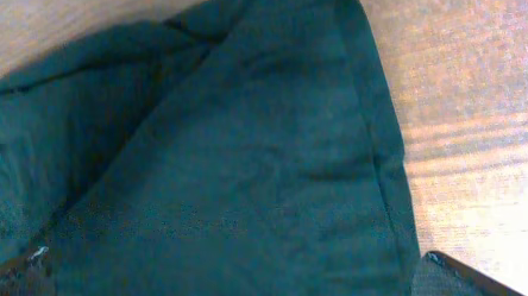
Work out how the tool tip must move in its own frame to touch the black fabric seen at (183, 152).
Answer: Left: 1.5 inches, down: 2.5 inches, forward: 7.0 inches.
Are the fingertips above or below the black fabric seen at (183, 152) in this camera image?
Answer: Below.
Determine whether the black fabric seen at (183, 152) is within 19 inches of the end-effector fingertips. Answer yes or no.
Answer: Yes.
